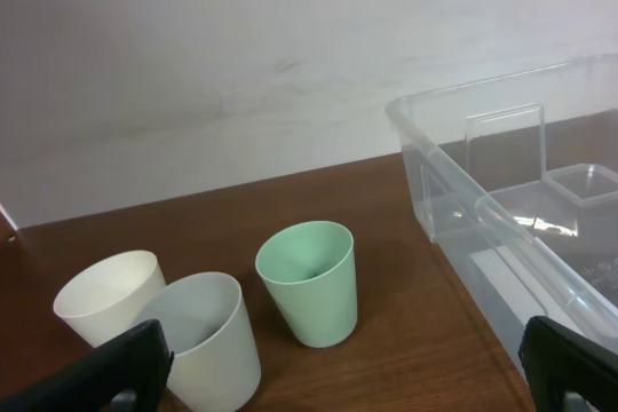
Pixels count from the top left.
Input: Camera view: the green cup left or right of the gripper?
(A) left
(B) right
Output: A
Input: How deep is the green cup relative to the fingertips, in the gripper's pointing direction?
(A) 0.313 m
(B) 0.210 m
Output: B
